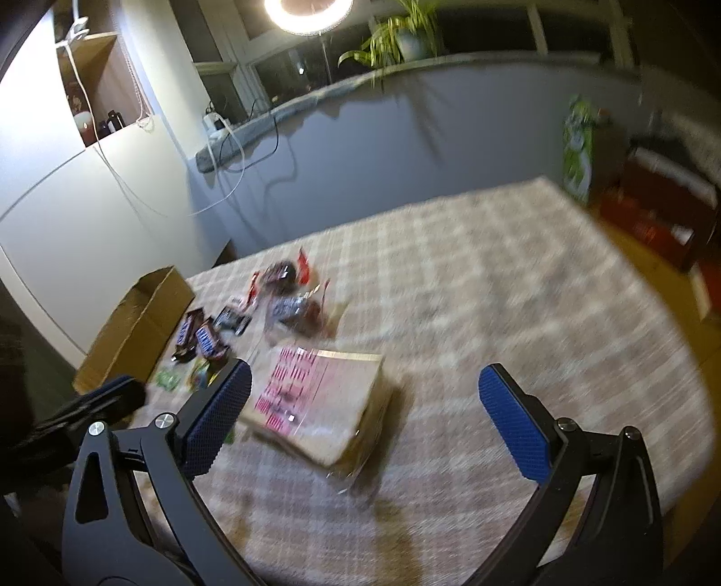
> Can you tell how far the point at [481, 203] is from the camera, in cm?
33.1 cm
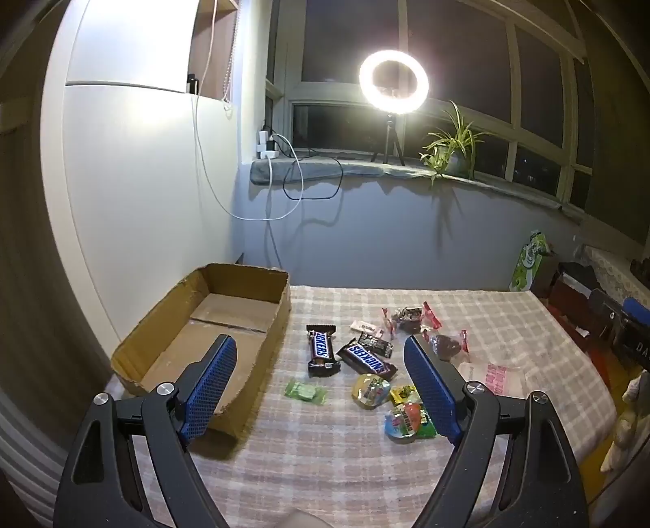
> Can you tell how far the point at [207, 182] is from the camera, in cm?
55.6 cm
